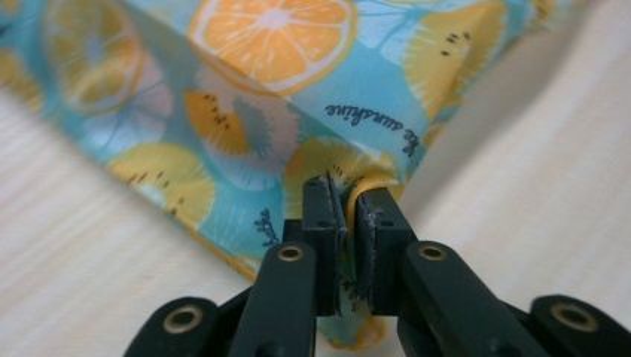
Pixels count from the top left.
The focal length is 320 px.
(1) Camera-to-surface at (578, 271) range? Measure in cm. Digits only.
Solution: 11.5
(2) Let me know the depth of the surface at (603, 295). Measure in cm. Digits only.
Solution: 11.1
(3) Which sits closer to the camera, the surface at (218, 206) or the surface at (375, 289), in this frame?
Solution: surface at (375, 289)
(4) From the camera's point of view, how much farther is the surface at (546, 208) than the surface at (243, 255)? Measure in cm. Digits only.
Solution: 2.1
